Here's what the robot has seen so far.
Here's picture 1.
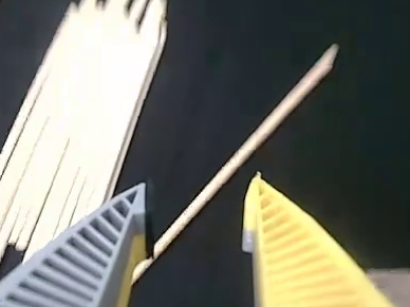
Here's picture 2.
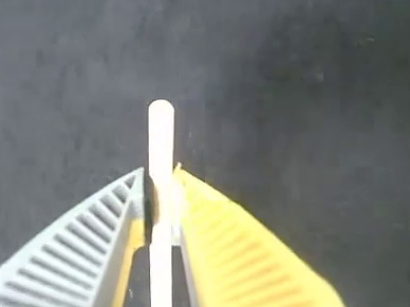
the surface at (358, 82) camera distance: 6.9 in.
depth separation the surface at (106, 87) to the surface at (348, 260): 1.4 in.
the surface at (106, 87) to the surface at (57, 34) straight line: 1.0 in.
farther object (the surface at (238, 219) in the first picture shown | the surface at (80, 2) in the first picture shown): The surface at (80, 2) in the first picture shown.
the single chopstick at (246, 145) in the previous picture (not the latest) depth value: 11.4 in.
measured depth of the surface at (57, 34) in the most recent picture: 6.5 in.
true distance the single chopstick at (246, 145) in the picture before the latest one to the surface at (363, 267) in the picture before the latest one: 3.6 in.
